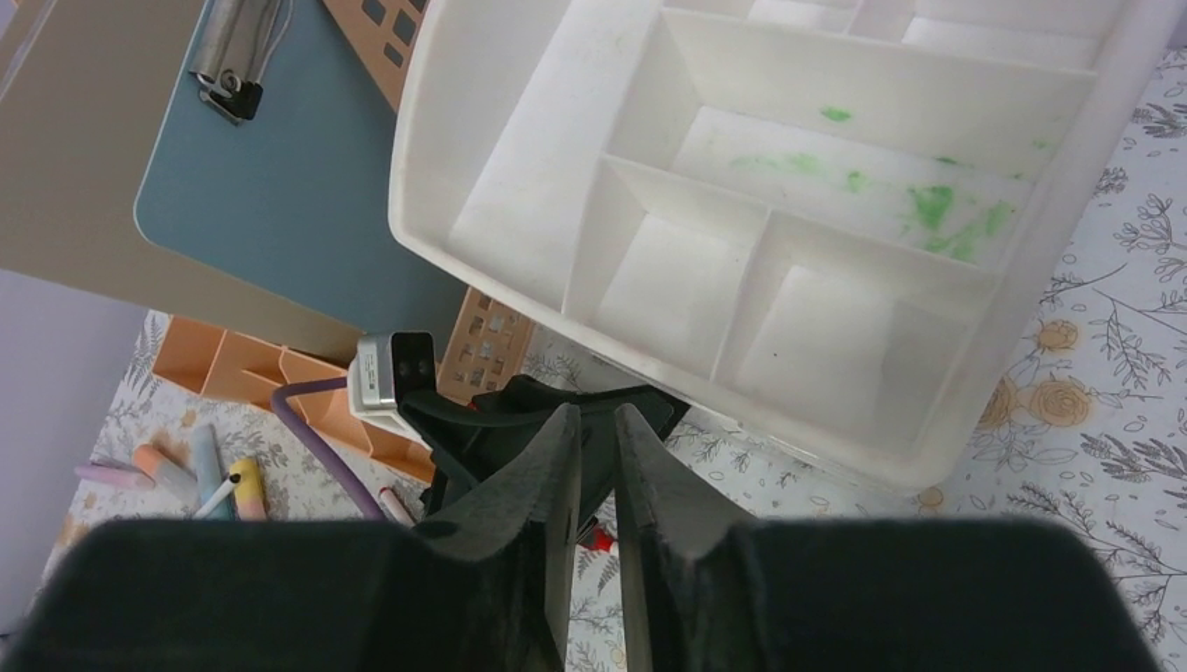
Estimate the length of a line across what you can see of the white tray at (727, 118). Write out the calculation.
Actual size ≈ 22.9 cm
Opposite edges: (406, 245), (1063, 245)
Size in pixels = 1063 − 406 = 657 px
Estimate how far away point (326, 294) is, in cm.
32.6
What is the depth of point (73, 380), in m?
0.719
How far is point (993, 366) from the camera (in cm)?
15.7
